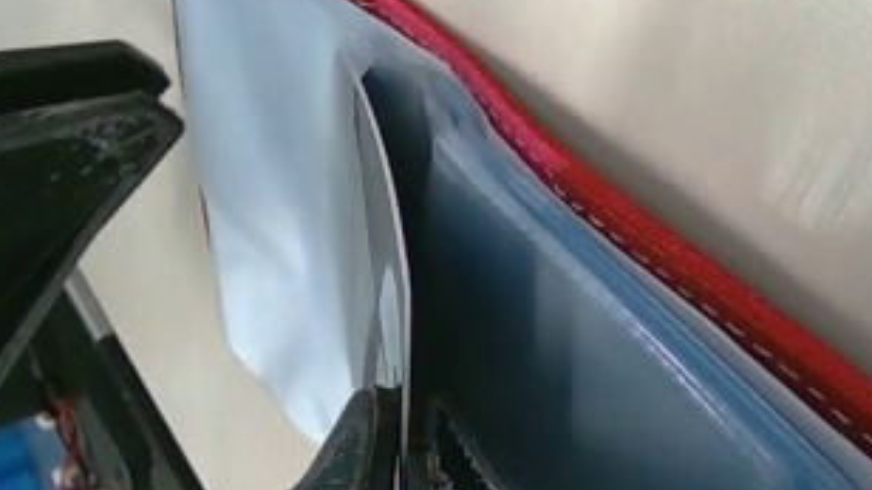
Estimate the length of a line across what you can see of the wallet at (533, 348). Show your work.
Real size ≈ 3.4 cm
Opposite edges: (425, 482), (644, 211)
Size in the image = √((644 - 425)² + (482 - 211)²) = 348 px
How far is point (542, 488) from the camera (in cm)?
12.9
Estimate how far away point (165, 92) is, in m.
0.23
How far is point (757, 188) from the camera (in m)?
0.09
